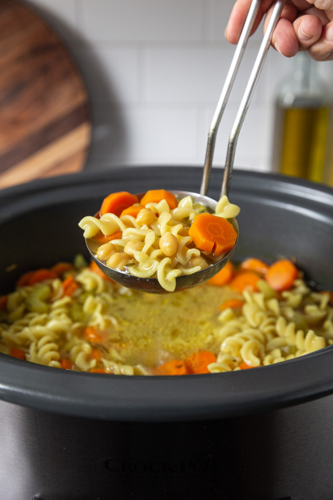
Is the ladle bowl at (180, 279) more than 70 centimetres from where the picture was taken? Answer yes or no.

No.

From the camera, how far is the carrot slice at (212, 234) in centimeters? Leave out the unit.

43.0

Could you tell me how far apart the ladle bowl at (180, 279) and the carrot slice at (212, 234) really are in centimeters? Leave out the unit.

3.5

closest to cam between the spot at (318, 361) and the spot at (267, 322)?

spot at (318, 361)

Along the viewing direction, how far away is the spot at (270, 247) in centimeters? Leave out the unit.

57.2

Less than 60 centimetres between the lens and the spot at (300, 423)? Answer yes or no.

Yes.

